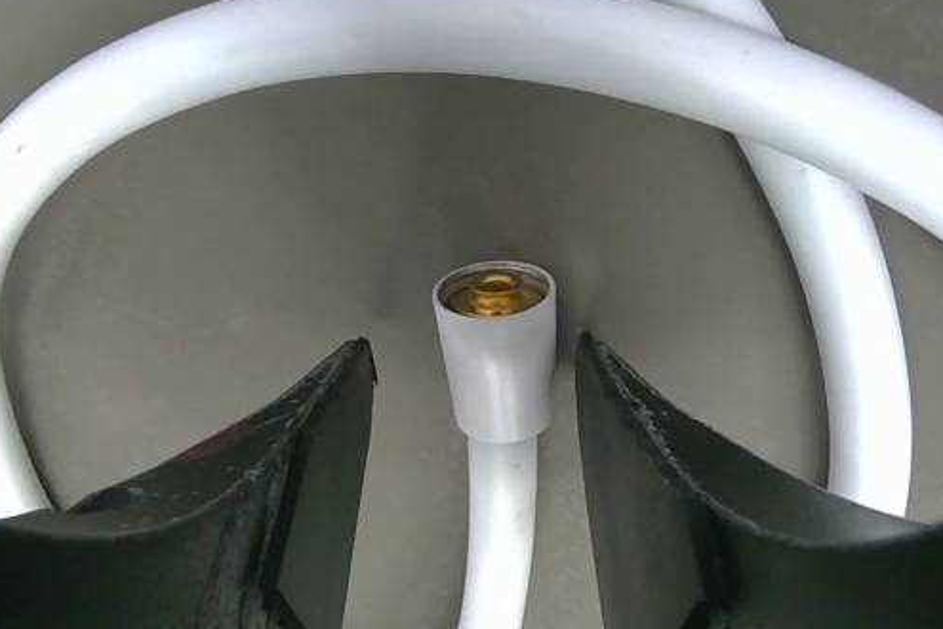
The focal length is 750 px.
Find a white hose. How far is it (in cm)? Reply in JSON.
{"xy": [500, 471], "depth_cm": 14.7}
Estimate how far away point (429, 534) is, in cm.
17.4
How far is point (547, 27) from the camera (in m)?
0.101
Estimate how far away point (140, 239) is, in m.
0.156
